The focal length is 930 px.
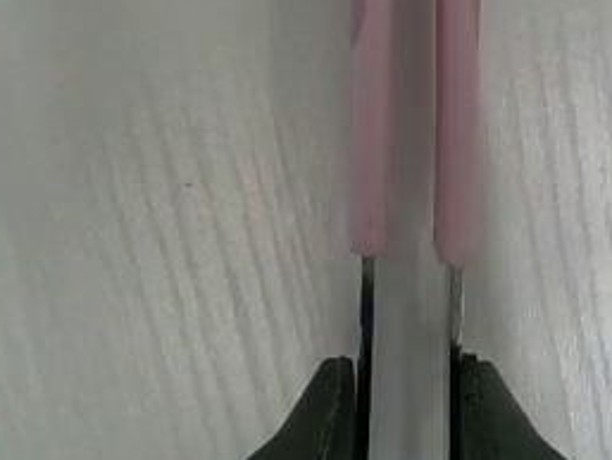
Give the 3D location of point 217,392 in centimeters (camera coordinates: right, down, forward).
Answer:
(-1.5, 2.8, 16.2)

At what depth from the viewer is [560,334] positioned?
0.15 metres

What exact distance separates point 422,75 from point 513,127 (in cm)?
1.7

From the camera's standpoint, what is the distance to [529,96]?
14.5 cm

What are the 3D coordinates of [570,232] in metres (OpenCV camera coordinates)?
(0.043, 0.000, 0.148)

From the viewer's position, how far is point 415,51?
14.7 cm

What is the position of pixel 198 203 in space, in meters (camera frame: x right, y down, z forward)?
(-0.017, -0.004, 0.156)

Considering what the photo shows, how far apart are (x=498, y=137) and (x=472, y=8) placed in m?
0.02

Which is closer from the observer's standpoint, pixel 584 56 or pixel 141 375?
pixel 584 56

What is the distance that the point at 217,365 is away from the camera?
6.34 inches

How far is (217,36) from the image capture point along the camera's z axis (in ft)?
0.49

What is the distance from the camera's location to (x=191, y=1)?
149mm

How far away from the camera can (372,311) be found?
0.15 m

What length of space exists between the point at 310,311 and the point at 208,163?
1.16 inches

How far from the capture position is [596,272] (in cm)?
14.9

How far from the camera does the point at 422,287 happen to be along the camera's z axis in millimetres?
152

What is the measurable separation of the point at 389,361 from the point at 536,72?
5.3 cm
